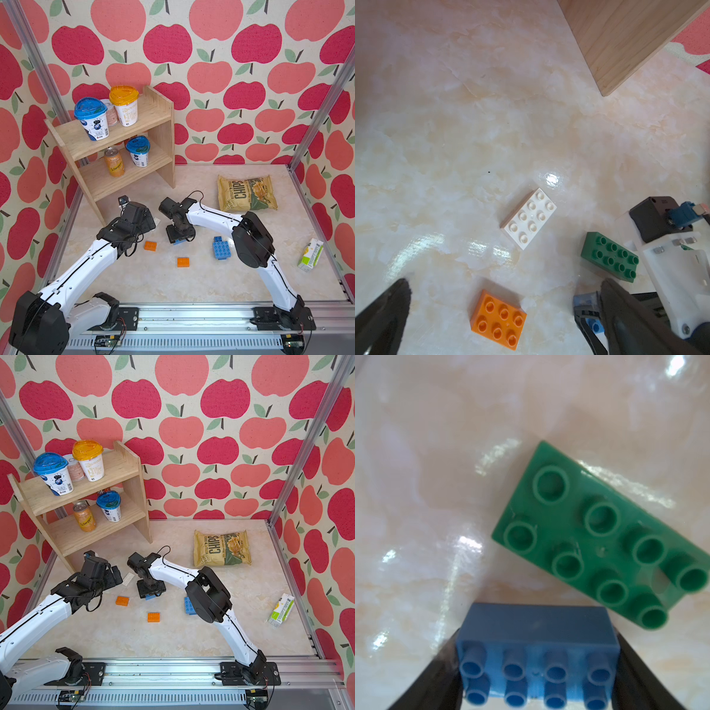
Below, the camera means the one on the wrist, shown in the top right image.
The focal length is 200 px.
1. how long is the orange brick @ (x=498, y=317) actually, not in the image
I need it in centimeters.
5.1 centimeters
